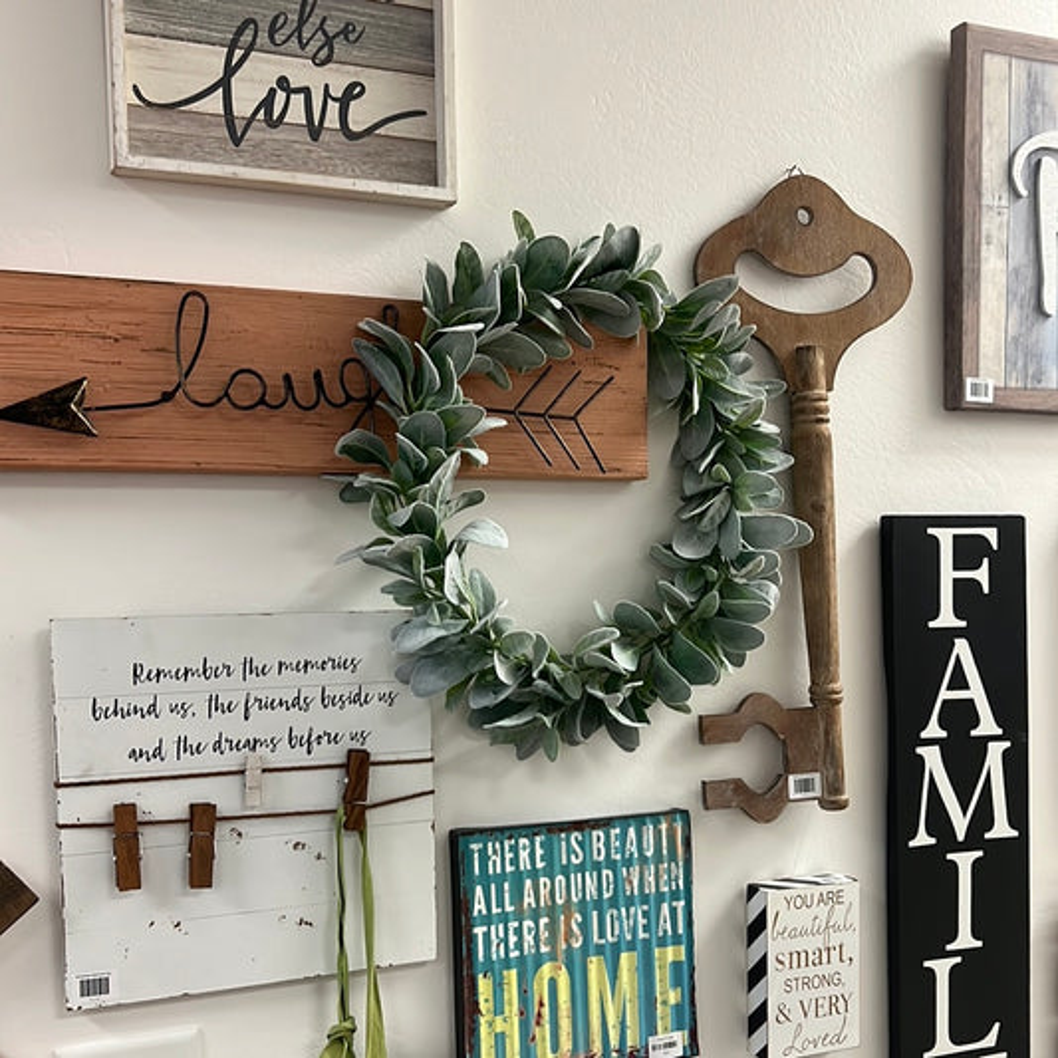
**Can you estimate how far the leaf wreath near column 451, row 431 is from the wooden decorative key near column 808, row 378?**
0.36m

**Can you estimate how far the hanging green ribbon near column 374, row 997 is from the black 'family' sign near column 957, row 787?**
0.59m

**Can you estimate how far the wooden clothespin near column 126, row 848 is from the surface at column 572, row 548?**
0.44m

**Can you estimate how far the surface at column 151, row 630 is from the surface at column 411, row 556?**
0.21m

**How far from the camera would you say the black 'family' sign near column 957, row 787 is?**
1.75m

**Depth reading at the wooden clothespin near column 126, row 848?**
1.44m

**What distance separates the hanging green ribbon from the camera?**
1.50m

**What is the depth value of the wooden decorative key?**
1.67m

